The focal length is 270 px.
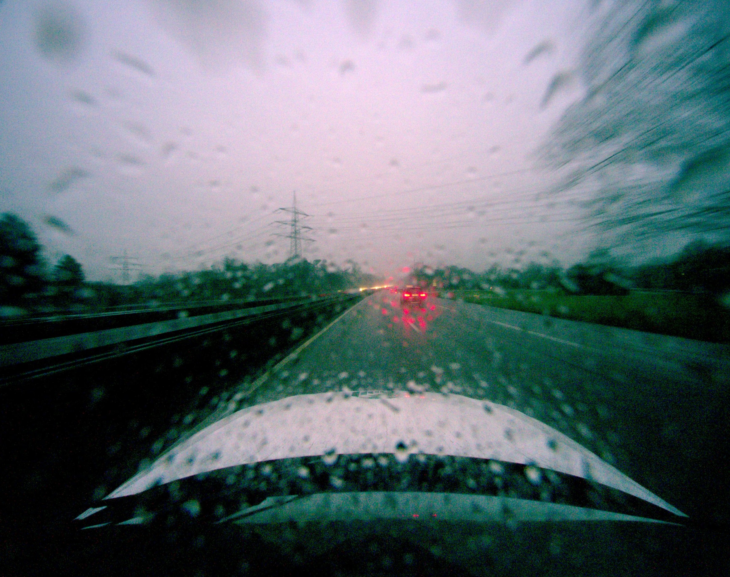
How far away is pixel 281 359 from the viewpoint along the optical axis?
5.86 metres

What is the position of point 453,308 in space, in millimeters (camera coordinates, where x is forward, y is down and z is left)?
(51198, 3964, -15607)

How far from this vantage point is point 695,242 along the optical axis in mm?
11062

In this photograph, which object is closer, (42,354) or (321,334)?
(42,354)

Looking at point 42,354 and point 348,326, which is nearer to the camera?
point 42,354

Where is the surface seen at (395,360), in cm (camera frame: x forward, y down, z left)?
(583, 154, -54)

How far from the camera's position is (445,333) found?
9212mm

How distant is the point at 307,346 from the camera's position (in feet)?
24.3

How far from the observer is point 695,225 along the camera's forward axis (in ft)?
43.5

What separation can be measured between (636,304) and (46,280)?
102m

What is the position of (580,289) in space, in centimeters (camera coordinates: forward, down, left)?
(5184, 49, -3997)

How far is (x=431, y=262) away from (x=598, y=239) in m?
36.1

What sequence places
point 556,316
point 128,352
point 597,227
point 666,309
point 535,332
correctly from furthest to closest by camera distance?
point 666,309, point 597,227, point 556,316, point 535,332, point 128,352

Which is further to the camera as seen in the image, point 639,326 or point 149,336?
point 639,326

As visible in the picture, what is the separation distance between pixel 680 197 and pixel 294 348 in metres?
20.2

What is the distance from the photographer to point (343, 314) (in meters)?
16.3

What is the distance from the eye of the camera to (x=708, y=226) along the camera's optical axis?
1284cm

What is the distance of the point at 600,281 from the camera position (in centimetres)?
4997

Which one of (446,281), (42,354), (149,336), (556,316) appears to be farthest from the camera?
(446,281)

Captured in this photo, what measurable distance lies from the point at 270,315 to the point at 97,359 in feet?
20.1

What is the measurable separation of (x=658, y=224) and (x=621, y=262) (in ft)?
10.8

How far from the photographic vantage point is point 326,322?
12589 millimetres

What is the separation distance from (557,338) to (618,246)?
11.1 metres
